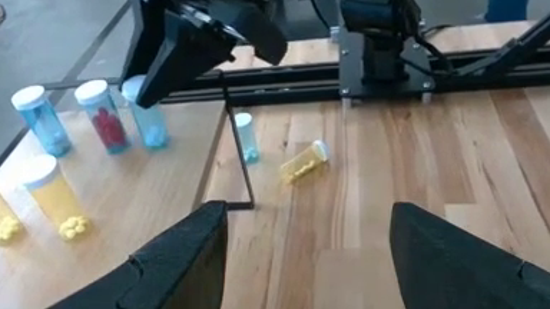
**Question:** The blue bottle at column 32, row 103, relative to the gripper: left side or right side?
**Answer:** left

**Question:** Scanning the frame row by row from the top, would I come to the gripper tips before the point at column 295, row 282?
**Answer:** yes

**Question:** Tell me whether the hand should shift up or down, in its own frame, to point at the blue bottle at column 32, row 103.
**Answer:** down

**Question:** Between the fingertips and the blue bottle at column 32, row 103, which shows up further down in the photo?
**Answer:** the fingertips

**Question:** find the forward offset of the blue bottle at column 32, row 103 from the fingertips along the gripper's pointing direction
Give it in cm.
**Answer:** about 26.9 cm

